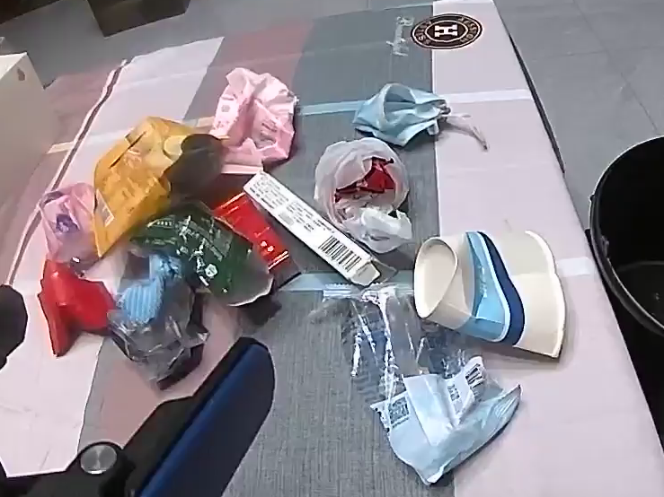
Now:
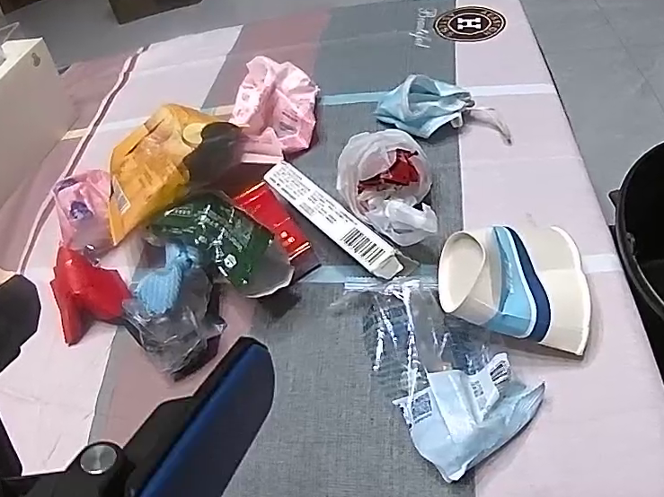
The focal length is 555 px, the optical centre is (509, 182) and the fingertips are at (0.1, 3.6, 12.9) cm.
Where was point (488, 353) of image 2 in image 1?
[463, 357]
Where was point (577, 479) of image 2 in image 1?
[554, 481]
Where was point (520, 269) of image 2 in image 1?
[494, 274]
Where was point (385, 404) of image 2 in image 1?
[365, 409]
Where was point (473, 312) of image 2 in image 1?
[448, 317]
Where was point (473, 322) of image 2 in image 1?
[448, 327]
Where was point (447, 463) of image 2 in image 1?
[425, 466]
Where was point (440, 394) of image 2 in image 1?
[417, 399]
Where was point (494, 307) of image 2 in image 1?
[468, 311]
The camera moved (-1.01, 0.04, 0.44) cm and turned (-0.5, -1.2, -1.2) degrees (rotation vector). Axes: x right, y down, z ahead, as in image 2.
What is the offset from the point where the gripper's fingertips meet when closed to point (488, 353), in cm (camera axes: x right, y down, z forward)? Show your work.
Same point in image 1: (463, 357)
Lens distortion: too large to triangulate
Depth ≈ 31.4 cm
Right of the camera ≈ -1.2 cm
Down from the camera ≈ 10.0 cm
Offset = (right, down, depth) - fingertips = (-1.2, 10.0, 31.4) - (0.1, 3.6, 12.9) = (-1.3, 6.4, 18.5) cm
Would the fingertips close on that exact spot? no
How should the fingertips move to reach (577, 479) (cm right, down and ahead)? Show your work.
Same point in image 1: (554, 481)
Lens distortion: too large to triangulate
Depth ≈ 28.3 cm
Right of the camera ≈ 3.9 cm
Down from the camera ≈ 17.0 cm
Offset = (right, down, depth) - fingertips = (3.9, 17.0, 28.3) - (0.1, 3.6, 12.9) = (3.8, 13.4, 15.4) cm
Would the fingertips close on that exact spot? no
